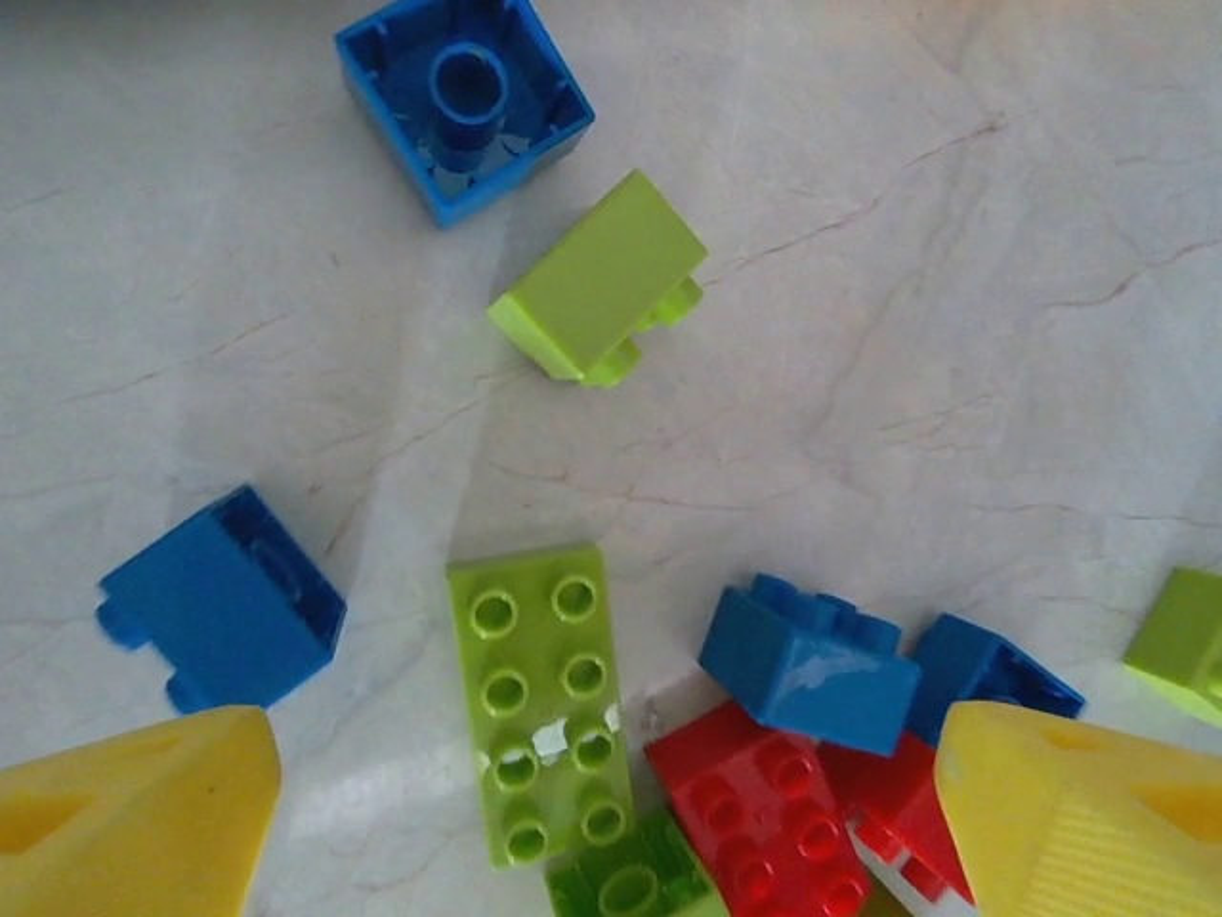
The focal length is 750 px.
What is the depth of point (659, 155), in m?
0.16
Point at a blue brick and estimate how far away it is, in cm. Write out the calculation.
Location: (222, 593)
Edge pixels: (161, 538), (286, 692)
Size in pixels = √((286 - 161)² + (692 - 538)²) = 198 px
Actual size ≈ 3.1 cm
Distance = focal length × actual size / size in pixels = 750 × 3.1 / 198 = 11.7 cm
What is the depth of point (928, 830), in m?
0.15
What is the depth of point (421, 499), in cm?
15.2
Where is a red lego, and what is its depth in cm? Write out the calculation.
Location: (753, 803)
Edge pixels: (699, 854), (830, 789)
Size in pixels = √((830 - 699)² + (854 - 789)²) = 146 px
Actual size ≈ 3.1 cm
Distance = focal length × actual size / size in pixels = 750 × 3.1 / 146 = 15.9 cm
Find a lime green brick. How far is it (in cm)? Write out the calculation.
Location: (531, 616)
Edge pixels: (522, 555), (566, 850)
Size in pixels = √((566 - 522)² + (850 - 555)²) = 298 px
Actual size ≈ 6.3 cm
Distance = focal length × actual size / size in pixels = 750 × 6.3 / 298 = 15.9 cm
